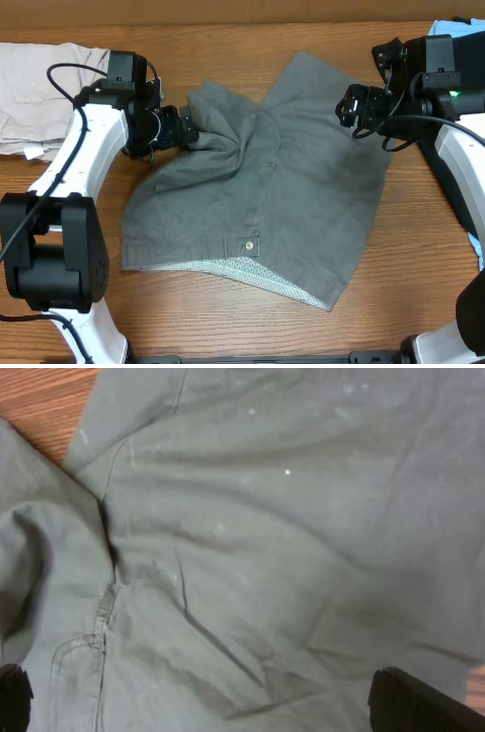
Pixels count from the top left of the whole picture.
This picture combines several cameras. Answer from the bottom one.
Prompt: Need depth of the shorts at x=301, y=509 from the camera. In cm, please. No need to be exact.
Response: 26 cm

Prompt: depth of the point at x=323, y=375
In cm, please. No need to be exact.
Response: 26 cm

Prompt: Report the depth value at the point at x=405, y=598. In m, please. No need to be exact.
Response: 0.25 m

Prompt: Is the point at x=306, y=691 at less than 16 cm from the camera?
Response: no

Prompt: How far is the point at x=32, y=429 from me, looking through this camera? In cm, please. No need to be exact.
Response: 32 cm

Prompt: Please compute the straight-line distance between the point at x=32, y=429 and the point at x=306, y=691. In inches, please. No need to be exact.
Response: 12 in

